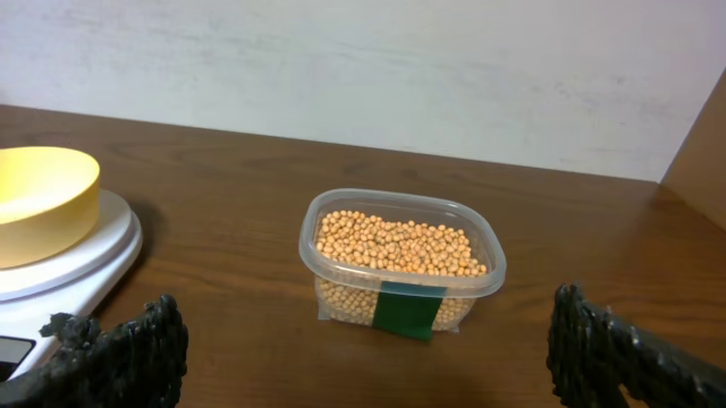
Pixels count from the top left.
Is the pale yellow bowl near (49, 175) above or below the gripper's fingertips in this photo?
The pale yellow bowl near (49, 175) appears above the gripper's fingertips in the photo.
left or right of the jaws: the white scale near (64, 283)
Left, no doubt.
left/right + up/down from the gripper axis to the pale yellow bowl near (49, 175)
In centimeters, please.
It's 27cm left and 4cm down.
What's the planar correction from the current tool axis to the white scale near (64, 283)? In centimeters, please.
Move 22cm left and 10cm down.
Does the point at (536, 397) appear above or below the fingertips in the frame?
The point at (536, 397) appears below the fingertips in the frame.
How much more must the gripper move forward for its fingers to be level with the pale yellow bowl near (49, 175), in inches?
Approximately 9in.
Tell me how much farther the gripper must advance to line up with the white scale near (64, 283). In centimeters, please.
It's 15cm.
